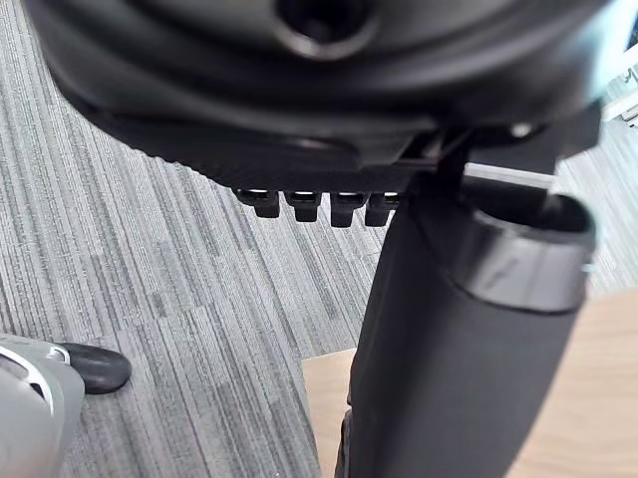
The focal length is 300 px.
### Which one is less deep in the scene, the surface at (x=14, y=143) or the surface at (x=260, y=180)?
the surface at (x=260, y=180)

### Between the surface at (x=396, y=114) and the surface at (x=189, y=227), what's closest to the camera?
the surface at (x=396, y=114)

### Check if the surface at (x=196, y=277) is closer to camera than the surface at (x=426, y=322). Write 1 for yes and 0 for no.
0

### Need depth of the surface at (x=52, y=93) from the camera. Round it.
roughly 56 cm

